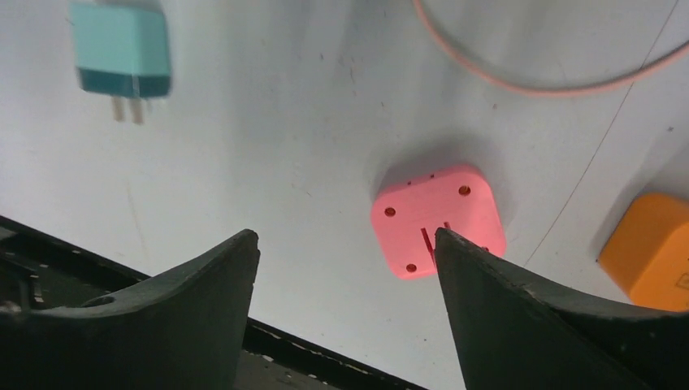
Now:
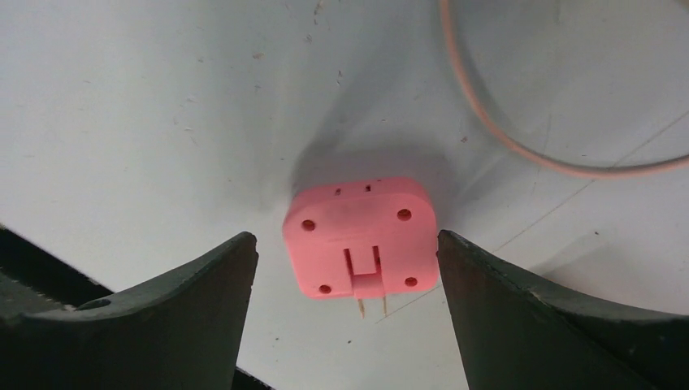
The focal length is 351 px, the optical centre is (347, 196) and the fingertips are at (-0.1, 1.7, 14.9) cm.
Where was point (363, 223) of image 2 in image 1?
[432, 203]
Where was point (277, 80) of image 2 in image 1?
[345, 129]
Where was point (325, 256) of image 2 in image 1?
[406, 237]
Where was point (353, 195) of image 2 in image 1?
[421, 182]
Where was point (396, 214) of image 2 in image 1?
[458, 192]
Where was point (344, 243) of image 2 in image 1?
[420, 223]
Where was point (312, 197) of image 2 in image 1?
[390, 190]
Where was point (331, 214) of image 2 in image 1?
[405, 201]
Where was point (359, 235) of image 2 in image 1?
[431, 214]
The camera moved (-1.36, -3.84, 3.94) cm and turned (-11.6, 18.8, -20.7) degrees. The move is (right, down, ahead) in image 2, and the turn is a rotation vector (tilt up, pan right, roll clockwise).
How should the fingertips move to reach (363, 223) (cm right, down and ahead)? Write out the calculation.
Match in image 1: (432, 203)
Lens distortion: small
With the camera's turn undone = (432, 203) rotated by (11.6, -18.8, 20.7) degrees = (322, 142)
Disparity in y = 142 - 223 = -81 px
Pixels from centre = 142 - 196 = -54 px
Depth = (focal length · move down - pixels from centre · move ahead) / disparity = (351 · (-3.84) - (-54) · 3.94) / (-81) = (-1347.84 - (-212.76)) / (-81) = -1135.08 / (-81) = 14.0 cm
Right of the camera = (x - centre x) · depth / focal length = (363 - 347) · 14.0 / 351 = 0.6 cm
Down from the camera = (y - centre y) · depth / focal length = (223 - 196) · 14.0 / 351 = 1.1 cm
From the fingertips = (right, down, depth) - fingertips = (0.6, 1.1, 14.0) - (-0.1, 1.7, 14.9) = (0.7, -0.6, -0.9) cm
Between the fingers? maybe
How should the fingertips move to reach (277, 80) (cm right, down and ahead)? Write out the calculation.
Match in image 1: (345, 129)
Lens distortion: small
With the camera's turn undone = (345, 129) rotated by (11.6, -18.8, 20.7) degrees = (265, 29)
Disparity in y = 29 - 80 = -51 px
Pixels from centre = 29 - 196 = -167 px
Depth = (focal length · move down - pixels from centre · move ahead) / disparity = (351 · (-3.84) - (-167) · 3.94) / (-51) = (-1347.84 - (-657.98)) / (-51) = -689.86 / (-51) = 13.5 cm
Right of the camera = (x - centre x) · depth / focal length = (277 - 347) · 13.5 / 351 = -2.7 cm
Down from the camera = (y - centre y) · depth / focal length = (80 - 196) · 13.5 / 351 = -4.5 cm
From the fingertips = (right, down, depth) - fingertips = (-2.7, -4.5, 13.5) - (-0.1, 1.7, 14.9) = (-2.6, -6.2, -1.4) cm
Between the fingers? no
